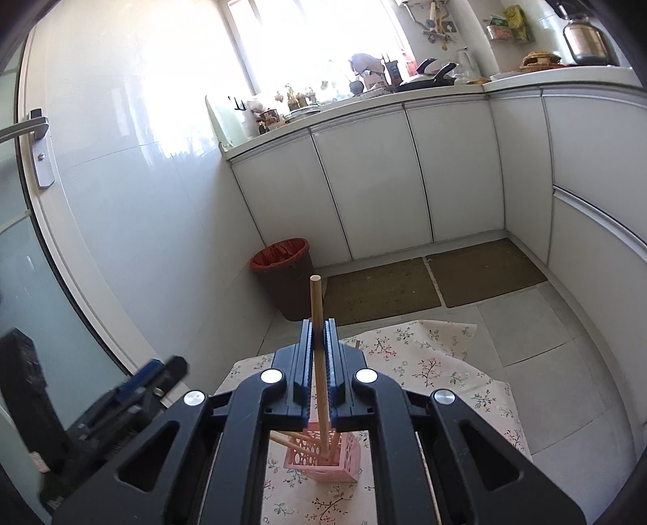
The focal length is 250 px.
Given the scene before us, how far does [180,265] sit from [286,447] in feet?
1.955

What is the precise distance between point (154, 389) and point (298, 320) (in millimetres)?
989

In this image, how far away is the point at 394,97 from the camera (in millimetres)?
783

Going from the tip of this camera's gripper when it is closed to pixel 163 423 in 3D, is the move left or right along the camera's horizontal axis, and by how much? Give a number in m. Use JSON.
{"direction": "left", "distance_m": 0.047}

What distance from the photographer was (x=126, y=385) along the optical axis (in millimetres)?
149

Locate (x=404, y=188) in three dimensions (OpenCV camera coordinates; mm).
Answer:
(362, -334, 984)

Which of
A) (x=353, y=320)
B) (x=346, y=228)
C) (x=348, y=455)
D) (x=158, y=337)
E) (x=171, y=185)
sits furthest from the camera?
(x=346, y=228)

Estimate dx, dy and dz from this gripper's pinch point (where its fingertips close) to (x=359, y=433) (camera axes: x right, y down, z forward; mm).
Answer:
(64, 232, 205)

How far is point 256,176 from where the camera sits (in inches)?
41.34

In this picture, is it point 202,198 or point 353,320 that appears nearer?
point 202,198

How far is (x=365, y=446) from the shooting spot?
31.1cm

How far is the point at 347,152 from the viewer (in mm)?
942

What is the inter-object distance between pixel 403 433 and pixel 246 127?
1.515m

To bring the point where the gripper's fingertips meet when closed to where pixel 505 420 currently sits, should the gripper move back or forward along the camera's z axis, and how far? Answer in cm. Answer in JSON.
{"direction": "forward", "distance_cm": 11.6}

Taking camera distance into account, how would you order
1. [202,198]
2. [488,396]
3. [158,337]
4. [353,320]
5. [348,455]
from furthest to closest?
[353,320] > [202,198] > [158,337] > [488,396] > [348,455]

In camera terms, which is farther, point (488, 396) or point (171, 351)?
point (171, 351)

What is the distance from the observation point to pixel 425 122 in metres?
0.819

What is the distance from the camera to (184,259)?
0.704m

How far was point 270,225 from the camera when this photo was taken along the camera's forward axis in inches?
46.05

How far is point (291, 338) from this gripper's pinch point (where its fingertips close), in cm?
92.0

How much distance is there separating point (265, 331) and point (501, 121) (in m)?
1.378

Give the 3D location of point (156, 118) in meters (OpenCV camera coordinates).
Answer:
(-0.563, -0.513, 0.607)

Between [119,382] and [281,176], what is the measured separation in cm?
96.9

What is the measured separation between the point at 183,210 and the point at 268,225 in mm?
487

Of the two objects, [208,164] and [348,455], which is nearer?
[348,455]

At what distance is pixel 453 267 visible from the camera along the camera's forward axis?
39.98 inches

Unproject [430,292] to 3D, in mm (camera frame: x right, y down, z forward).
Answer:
(453, 103, 946)
